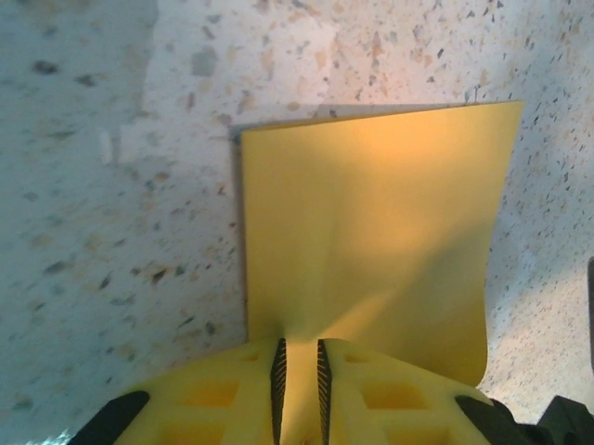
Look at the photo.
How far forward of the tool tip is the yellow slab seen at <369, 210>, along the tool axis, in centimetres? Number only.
1.6
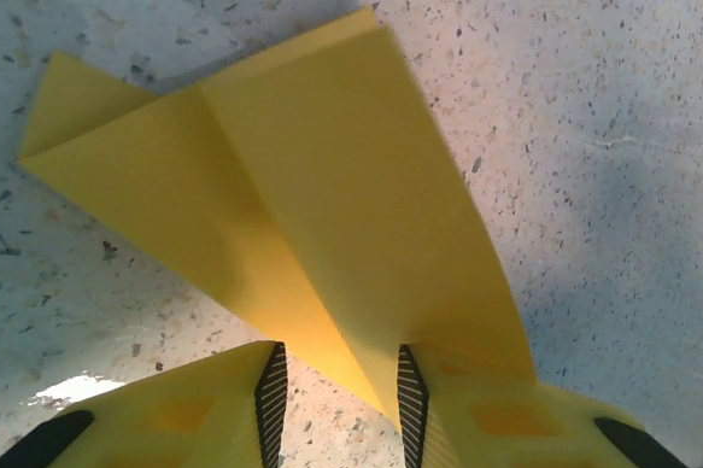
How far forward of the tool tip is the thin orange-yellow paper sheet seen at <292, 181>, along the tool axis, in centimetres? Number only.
1.5
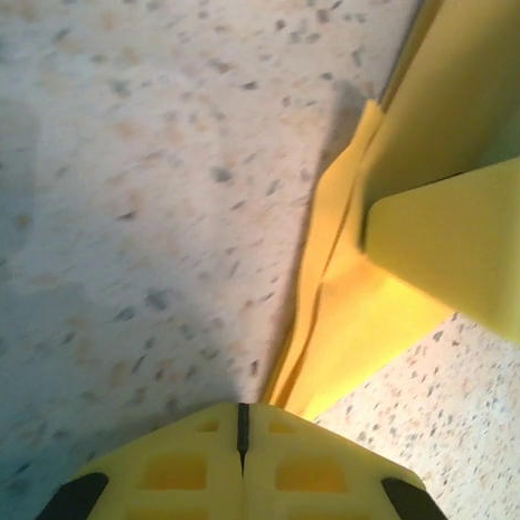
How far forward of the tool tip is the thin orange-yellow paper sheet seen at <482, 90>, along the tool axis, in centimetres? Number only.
6.8
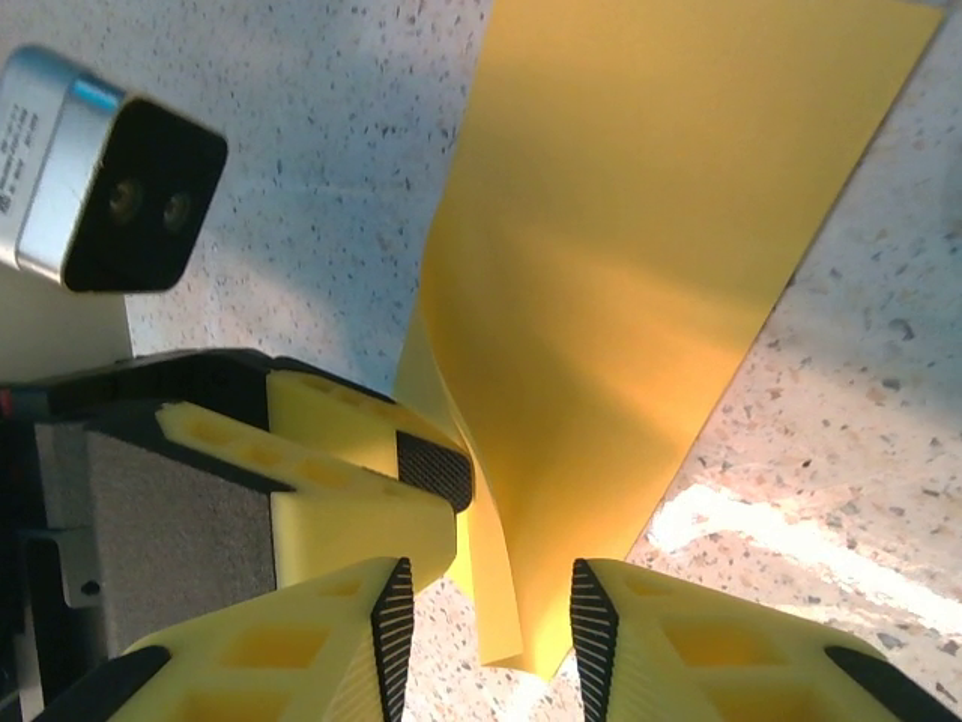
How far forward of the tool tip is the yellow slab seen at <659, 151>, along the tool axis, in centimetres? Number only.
7.0
